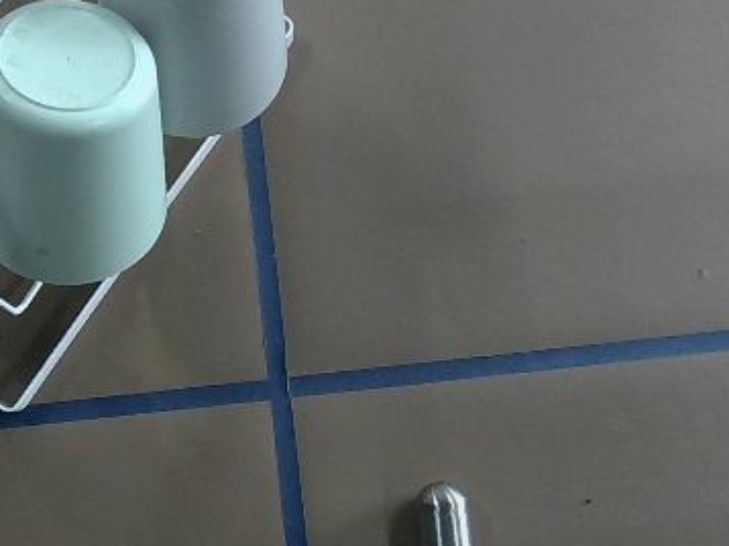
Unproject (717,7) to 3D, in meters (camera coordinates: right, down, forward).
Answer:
(0.171, -0.129, 0.488)

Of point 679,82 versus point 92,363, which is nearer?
point 92,363

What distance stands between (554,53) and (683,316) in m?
0.140

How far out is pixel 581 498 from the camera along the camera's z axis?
0.445 m

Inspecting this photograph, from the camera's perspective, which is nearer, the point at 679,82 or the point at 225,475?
the point at 225,475

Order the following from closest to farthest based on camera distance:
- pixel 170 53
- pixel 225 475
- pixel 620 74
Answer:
pixel 170 53, pixel 225 475, pixel 620 74

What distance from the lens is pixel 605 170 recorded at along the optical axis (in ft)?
1.542

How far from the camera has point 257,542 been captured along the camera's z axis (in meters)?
0.426

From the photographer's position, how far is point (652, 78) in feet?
1.572

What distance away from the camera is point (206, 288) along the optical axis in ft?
1.446

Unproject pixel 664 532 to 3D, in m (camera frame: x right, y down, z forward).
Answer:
(0.137, 0.119, 0.447)

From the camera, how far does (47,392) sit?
42.6 cm

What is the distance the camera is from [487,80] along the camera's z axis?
0.470 meters

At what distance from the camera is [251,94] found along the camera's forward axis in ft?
1.170

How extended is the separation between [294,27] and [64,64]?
7.44 inches

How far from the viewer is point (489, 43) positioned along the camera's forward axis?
473mm

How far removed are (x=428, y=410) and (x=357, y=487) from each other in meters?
0.049

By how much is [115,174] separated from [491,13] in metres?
0.239

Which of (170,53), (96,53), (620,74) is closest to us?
(96,53)

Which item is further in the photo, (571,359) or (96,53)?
(571,359)

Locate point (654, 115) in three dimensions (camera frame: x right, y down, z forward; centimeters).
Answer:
(13.8, -7.6, 47.7)

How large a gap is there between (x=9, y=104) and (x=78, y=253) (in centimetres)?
6.5

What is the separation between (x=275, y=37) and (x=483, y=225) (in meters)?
0.156
